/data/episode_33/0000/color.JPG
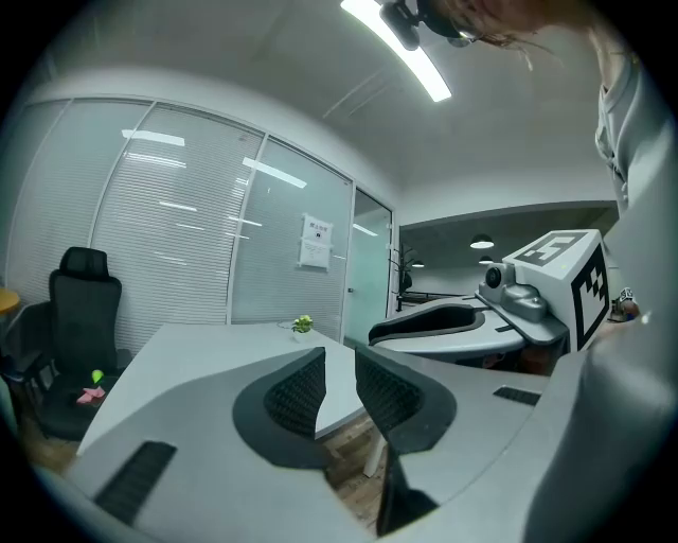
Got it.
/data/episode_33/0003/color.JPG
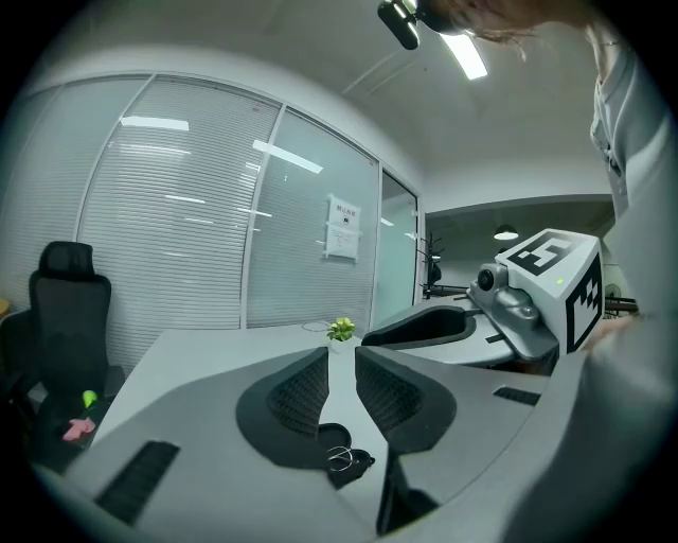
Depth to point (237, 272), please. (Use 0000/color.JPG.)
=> ~1.02 metres
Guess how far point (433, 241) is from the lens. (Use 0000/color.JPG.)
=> ~2.94 metres
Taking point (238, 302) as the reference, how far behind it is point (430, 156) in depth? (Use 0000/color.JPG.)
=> ~1.16 metres
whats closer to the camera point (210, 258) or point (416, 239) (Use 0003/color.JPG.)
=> Point (210, 258)
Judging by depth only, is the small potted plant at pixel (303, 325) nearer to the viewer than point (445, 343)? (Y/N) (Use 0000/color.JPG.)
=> N
